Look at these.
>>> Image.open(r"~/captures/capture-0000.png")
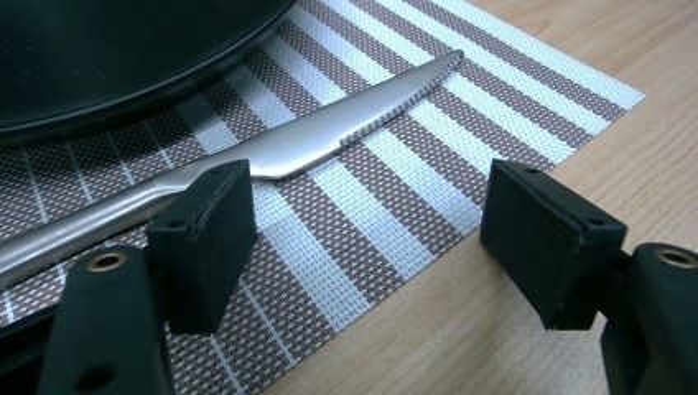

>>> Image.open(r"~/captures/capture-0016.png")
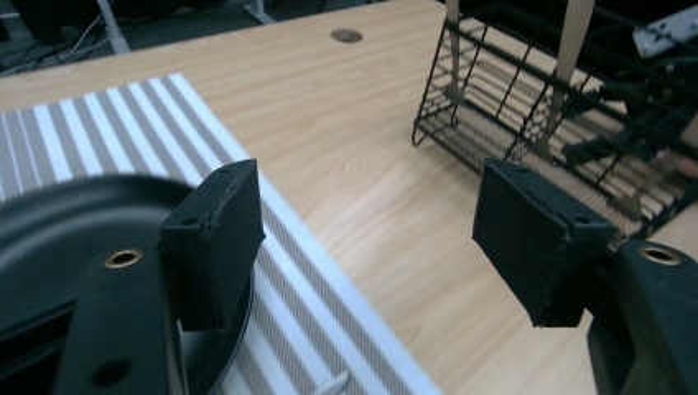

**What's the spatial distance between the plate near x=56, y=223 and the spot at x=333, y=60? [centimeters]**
36 cm

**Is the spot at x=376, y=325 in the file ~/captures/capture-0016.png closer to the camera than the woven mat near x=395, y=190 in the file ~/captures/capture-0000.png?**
no

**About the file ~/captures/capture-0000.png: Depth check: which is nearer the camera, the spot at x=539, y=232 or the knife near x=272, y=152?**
the spot at x=539, y=232

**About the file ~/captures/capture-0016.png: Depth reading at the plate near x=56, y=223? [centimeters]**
26 cm

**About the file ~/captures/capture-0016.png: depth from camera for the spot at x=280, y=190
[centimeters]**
32 cm

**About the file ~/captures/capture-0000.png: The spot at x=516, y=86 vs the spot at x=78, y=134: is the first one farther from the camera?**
yes

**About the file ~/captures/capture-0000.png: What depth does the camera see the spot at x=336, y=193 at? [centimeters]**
11 cm

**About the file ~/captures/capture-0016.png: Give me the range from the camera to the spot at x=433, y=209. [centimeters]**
32 cm

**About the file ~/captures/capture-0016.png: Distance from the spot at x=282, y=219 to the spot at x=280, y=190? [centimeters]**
3 cm

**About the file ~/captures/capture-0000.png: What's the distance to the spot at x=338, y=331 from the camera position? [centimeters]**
9 cm

